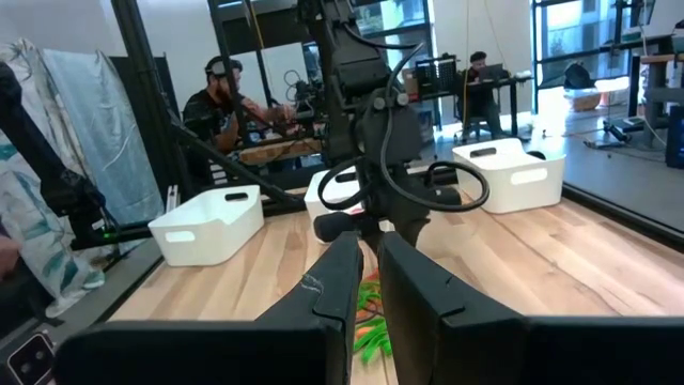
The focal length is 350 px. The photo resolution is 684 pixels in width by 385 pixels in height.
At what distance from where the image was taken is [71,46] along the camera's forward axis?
9.076 feet

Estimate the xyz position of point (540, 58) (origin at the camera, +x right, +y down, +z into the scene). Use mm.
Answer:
(2240, -1515, 3883)

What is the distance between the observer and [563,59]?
12.753 feet

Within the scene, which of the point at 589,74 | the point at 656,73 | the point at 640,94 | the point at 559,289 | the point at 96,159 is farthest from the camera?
the point at 589,74

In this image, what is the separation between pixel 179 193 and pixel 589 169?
3081 mm

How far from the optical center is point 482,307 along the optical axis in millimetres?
63

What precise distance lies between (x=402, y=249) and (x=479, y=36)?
4.368 m

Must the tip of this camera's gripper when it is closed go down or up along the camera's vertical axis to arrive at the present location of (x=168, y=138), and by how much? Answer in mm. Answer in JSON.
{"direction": "up", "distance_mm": 134}

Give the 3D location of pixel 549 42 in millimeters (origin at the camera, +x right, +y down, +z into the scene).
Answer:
(2327, -1680, 3846)

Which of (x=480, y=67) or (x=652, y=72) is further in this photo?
(x=480, y=67)

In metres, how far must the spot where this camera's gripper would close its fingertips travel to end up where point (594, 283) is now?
0.383

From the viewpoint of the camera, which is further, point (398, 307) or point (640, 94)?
point (640, 94)

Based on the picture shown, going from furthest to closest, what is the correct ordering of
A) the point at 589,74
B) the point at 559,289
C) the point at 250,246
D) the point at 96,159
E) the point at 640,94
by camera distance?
the point at 589,74
the point at 640,94
the point at 96,159
the point at 250,246
the point at 559,289

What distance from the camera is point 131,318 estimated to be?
477 mm

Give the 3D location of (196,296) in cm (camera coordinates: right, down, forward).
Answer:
(-20.9, 14.9, 50.0)

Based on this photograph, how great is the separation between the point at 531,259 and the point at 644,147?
3419mm

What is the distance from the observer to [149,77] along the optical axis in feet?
2.278

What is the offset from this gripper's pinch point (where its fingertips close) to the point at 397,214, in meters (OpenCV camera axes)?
(0.050, 0.004, 0.266)

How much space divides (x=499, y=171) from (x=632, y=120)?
3.552 m

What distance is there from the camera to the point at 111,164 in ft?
7.330

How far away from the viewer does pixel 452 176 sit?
0.784 m

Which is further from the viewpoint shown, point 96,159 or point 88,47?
point 88,47

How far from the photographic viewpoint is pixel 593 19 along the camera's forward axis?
3.780 meters

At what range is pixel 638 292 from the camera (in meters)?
0.350

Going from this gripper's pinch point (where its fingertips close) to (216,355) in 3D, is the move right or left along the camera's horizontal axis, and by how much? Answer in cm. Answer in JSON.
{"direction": "left", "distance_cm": 2.3}

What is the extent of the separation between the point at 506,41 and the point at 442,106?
3.403ft

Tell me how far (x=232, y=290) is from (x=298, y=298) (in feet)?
1.547
